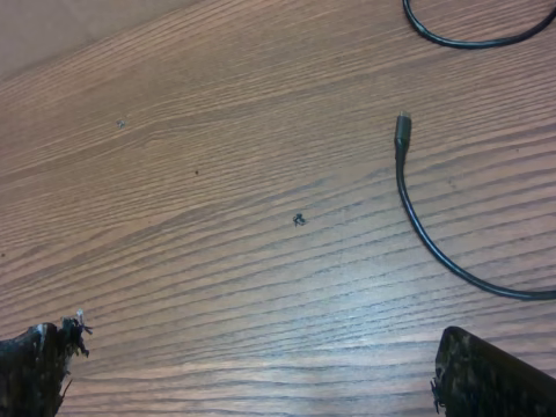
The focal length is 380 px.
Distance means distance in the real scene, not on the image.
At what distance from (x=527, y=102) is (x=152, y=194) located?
302 millimetres

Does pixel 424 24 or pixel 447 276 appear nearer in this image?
pixel 447 276

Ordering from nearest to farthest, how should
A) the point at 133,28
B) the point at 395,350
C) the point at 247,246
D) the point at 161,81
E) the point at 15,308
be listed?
the point at 395,350
the point at 247,246
the point at 15,308
the point at 161,81
the point at 133,28

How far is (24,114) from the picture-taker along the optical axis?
1.390 feet

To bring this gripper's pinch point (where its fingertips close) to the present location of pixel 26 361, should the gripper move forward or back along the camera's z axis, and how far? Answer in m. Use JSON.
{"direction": "back", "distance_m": 0.021}

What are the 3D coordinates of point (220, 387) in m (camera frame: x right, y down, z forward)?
(-0.039, 0.122, 0.253)

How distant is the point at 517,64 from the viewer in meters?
0.289

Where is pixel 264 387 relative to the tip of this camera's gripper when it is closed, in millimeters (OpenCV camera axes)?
(-3, 83, 152)

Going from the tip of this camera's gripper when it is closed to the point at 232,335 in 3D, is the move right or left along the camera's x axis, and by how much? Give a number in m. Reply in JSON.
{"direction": "left", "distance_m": 0.027}

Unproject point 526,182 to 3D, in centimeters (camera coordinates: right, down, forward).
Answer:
(16.3, -1.7, 25.5)

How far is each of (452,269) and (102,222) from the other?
28.5 centimetres

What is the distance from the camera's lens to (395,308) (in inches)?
9.67

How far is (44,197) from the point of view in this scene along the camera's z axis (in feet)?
1.192

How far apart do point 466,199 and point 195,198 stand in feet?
0.674

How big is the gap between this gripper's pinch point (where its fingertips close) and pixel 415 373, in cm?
17.3

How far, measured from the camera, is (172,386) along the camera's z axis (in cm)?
26.1

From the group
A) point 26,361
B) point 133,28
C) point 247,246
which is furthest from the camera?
point 133,28

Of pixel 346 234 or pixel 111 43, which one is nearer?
pixel 346 234

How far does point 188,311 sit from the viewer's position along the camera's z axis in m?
0.280

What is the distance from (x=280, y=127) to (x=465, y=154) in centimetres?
14.3

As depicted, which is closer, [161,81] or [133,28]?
[161,81]

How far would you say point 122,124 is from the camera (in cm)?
37.4

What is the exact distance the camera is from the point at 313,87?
33.0 centimetres

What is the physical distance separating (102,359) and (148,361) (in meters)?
0.041

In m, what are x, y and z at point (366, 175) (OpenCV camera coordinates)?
(0.066, -0.025, 0.286)

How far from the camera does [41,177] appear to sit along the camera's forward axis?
375 mm

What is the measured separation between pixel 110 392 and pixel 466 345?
27.0 centimetres
